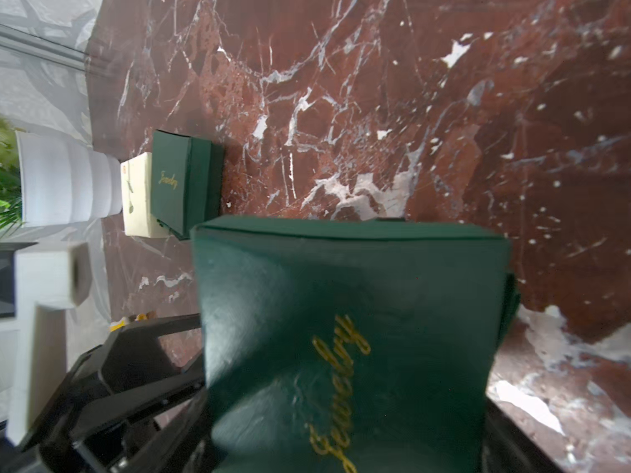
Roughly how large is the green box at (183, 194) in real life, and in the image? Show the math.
Actual size ≈ 8.6 cm
Endpoints: (180, 238), (189, 137)
Size in pixels = sqrt((189 - 180)^2 + (238 - 137)^2) = 101 px
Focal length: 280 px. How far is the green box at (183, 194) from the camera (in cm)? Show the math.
Distance = focal length * actual size / size in pixels = 280 * 8.6 / 101 = 23.8 cm
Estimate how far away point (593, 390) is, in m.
0.114
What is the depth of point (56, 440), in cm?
13.0
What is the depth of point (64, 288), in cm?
14.2
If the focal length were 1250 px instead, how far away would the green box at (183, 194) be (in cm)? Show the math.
Distance = focal length * actual size / size in pixels = 1250 * 8.6 / 101 = 106.4 cm
